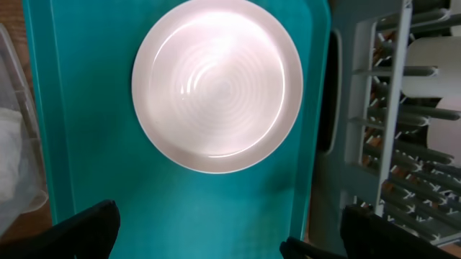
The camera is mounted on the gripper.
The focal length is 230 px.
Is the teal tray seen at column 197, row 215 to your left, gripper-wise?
yes
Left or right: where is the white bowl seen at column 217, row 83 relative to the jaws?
left
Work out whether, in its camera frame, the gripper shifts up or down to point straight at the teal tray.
down
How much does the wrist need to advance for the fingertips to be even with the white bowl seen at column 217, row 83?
approximately 0.192 metres
